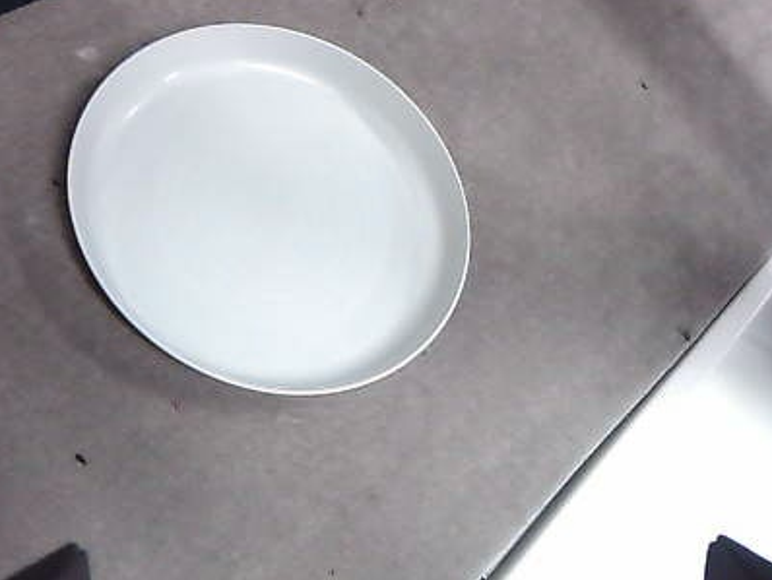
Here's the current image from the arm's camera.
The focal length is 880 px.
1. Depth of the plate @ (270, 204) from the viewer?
I'd say 41.6 cm.
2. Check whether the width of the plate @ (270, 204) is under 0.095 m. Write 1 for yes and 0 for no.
0
